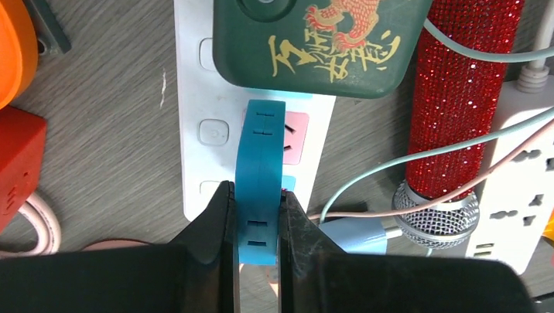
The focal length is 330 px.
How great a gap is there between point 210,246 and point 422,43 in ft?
0.46

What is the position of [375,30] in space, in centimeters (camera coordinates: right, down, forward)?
(2.6, -3.3, 8.7)

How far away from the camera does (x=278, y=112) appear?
138 mm

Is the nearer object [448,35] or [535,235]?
[448,35]

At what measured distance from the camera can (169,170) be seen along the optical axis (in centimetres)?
22.8

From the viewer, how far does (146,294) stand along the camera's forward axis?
0.03 meters

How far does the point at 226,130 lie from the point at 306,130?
0.137ft

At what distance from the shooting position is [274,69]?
92mm

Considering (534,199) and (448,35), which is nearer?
(448,35)

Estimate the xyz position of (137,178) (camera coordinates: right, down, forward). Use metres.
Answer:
(-0.098, 0.015, 0.232)

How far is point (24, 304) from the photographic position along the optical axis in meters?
0.03

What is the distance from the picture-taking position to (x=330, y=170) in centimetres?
23.2

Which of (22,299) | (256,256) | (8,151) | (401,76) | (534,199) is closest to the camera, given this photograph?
(22,299)

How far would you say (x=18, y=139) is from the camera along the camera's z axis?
0.594 feet

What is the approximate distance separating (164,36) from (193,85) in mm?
38

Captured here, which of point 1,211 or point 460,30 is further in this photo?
point 1,211

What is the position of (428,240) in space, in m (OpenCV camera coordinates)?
(0.092, 0.051, 0.206)

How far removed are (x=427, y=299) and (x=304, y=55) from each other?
0.235ft

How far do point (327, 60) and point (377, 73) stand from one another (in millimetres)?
15

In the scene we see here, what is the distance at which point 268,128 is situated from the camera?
129 mm

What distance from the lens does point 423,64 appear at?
0.16 meters

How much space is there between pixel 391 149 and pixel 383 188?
35 millimetres

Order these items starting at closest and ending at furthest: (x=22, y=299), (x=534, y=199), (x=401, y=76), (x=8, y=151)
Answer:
(x=22, y=299), (x=401, y=76), (x=8, y=151), (x=534, y=199)
